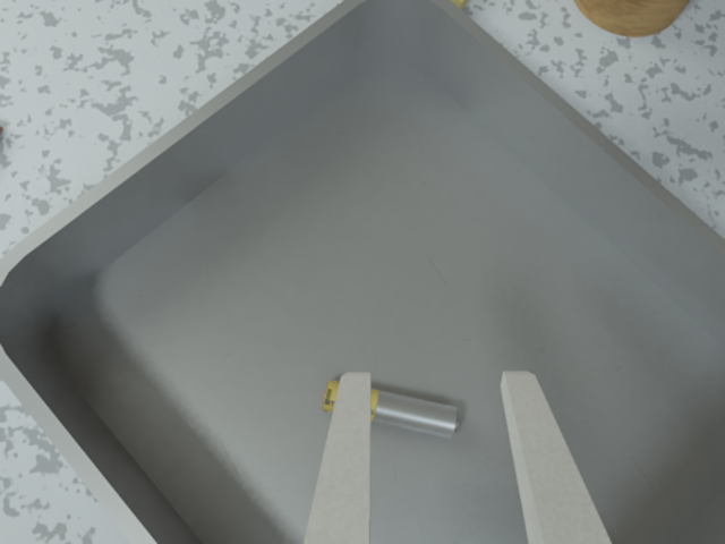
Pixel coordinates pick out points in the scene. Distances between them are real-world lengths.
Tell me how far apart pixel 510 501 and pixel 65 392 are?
0.148 metres

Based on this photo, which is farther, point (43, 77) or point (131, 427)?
point (43, 77)

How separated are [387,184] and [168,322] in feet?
0.314

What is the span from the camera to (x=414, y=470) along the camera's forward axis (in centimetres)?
20.4

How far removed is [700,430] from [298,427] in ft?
0.458

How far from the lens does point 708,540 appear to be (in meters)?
0.189

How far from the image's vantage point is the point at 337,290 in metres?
0.221

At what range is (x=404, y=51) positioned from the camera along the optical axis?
24.4 centimetres

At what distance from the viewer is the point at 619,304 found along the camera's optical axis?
0.225 metres

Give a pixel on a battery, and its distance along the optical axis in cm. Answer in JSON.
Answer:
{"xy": [403, 411], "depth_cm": 19.9}

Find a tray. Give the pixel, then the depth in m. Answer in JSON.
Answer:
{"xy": [391, 268], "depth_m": 0.225}

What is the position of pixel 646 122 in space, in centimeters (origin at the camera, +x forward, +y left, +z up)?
(25.1, -11.7, 6.1)

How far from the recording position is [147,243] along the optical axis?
22.3 centimetres

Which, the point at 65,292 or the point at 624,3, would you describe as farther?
the point at 624,3

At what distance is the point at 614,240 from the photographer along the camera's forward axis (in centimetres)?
22.9

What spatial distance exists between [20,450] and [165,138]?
0.114 metres

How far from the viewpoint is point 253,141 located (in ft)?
0.753

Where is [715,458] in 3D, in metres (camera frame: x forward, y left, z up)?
(0.210, -0.121, -0.064)

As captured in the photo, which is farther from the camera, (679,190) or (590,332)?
(679,190)
